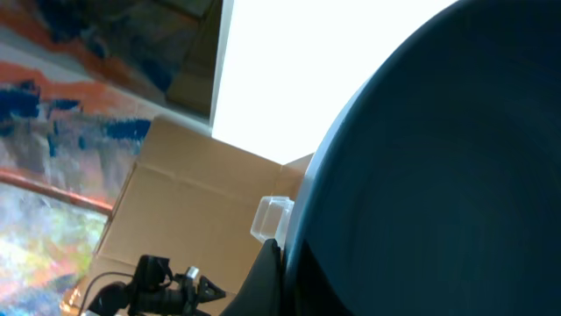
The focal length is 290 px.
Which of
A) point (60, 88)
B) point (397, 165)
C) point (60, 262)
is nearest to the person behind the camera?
point (397, 165)

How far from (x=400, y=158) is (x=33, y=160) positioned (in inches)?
56.73

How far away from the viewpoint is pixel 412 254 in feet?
0.438

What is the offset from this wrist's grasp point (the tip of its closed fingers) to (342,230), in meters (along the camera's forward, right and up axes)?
(0.024, 0.027, 0.004)

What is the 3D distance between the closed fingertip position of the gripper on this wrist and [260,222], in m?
0.904

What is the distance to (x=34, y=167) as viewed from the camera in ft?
3.699

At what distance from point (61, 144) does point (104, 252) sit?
1.570 ft

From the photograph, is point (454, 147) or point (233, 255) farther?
point (233, 255)

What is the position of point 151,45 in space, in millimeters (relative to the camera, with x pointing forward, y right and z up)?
(1316, -590, 519)

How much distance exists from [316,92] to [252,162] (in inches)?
31.20

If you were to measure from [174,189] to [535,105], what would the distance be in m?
1.238

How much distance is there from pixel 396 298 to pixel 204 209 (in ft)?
3.882

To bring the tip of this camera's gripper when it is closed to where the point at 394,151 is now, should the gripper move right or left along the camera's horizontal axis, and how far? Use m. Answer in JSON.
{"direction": "right", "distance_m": 0.052}

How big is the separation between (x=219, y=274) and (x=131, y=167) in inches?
23.30

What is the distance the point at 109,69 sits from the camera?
1.255m

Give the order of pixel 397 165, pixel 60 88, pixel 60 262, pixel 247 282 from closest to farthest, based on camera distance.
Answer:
1. pixel 247 282
2. pixel 397 165
3. pixel 60 262
4. pixel 60 88

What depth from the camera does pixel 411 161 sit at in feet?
0.430

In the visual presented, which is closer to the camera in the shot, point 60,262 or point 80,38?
point 60,262

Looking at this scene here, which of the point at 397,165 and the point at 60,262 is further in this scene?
the point at 60,262

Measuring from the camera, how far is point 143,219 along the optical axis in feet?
3.869

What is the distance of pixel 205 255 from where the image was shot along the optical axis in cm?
121.3

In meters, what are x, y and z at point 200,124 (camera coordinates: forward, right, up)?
(1.301, -0.355, 0.149)

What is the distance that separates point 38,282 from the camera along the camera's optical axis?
3.530 feet

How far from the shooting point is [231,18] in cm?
44.1

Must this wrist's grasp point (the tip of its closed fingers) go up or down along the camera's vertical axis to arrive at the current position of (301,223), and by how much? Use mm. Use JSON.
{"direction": "up", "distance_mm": 17}

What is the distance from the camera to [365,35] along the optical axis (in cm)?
38.1

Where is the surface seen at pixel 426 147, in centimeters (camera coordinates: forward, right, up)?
(13.4, 7.0, 0.5)
